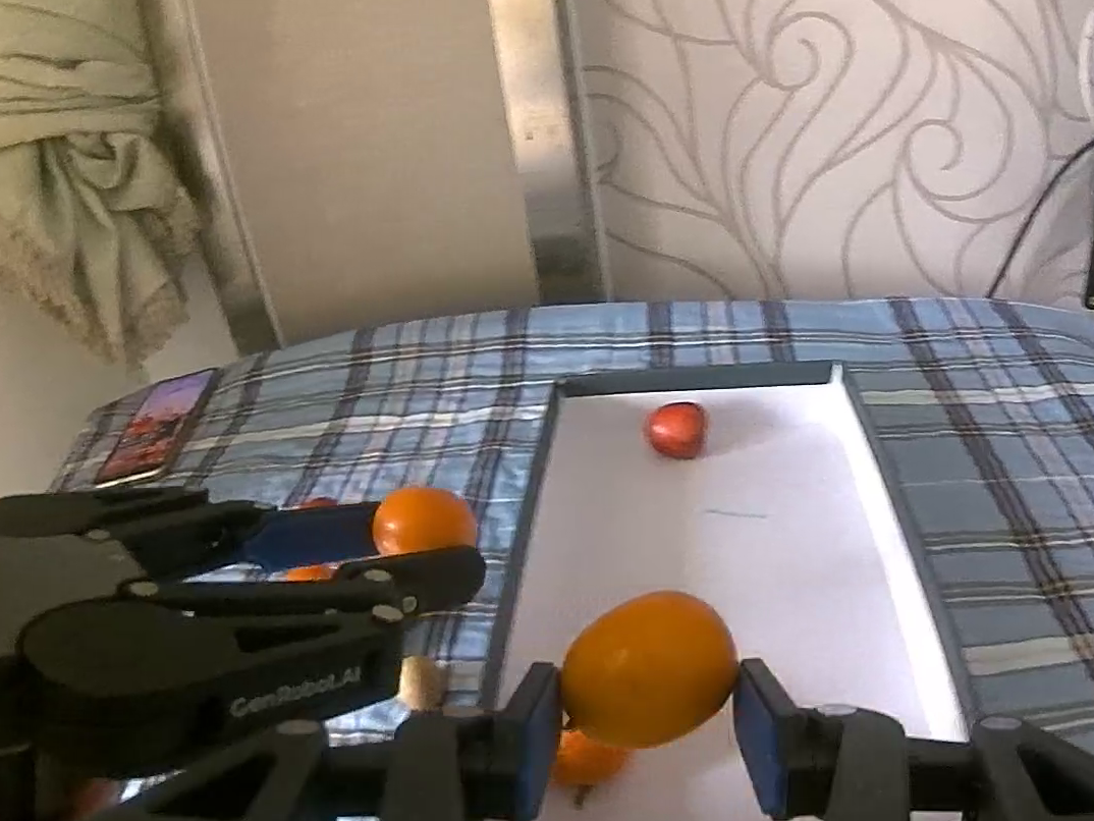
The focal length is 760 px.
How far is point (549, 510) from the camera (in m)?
0.40
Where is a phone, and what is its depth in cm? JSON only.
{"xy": [169, 408], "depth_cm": 56.4}
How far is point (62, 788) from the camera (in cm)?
12.9
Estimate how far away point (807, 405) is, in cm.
44.5
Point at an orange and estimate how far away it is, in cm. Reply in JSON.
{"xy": [650, 670], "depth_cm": 13.1}
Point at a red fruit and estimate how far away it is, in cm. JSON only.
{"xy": [678, 427], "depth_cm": 41.9}
